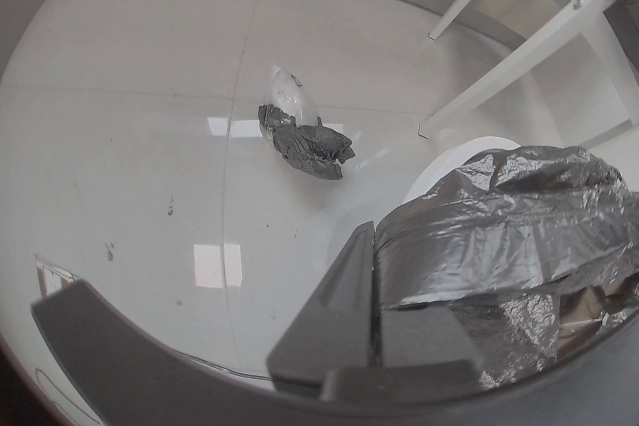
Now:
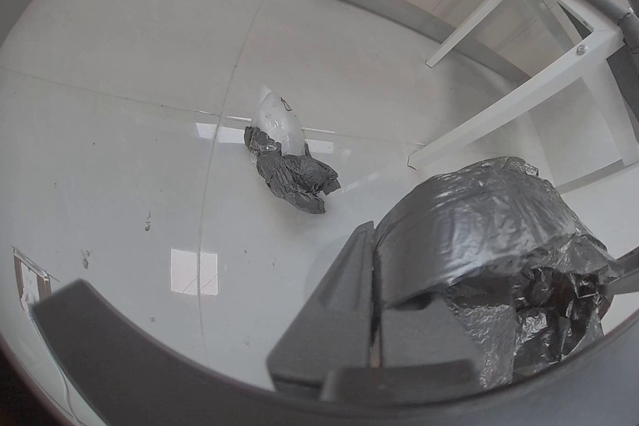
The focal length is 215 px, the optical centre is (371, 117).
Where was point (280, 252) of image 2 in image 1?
[301, 223]
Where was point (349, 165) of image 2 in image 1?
[361, 136]
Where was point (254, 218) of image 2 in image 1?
[274, 192]
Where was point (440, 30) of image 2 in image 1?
[440, 3]
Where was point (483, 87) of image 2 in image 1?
[488, 58]
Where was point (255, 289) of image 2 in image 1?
[279, 262]
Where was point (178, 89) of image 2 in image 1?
[190, 79]
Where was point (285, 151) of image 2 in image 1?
[299, 123]
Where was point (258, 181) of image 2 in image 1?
[275, 157]
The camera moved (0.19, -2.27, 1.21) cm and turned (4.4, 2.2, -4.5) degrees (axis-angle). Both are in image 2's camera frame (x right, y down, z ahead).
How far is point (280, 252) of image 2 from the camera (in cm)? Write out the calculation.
Match in image 1: (301, 223)
Lens distortion: too large to triangulate
Depth by eye ≈ 26.5 cm
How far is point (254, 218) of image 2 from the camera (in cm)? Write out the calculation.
Match in image 1: (274, 192)
Lens distortion: too large to triangulate
Depth by eye ≈ 27.1 cm
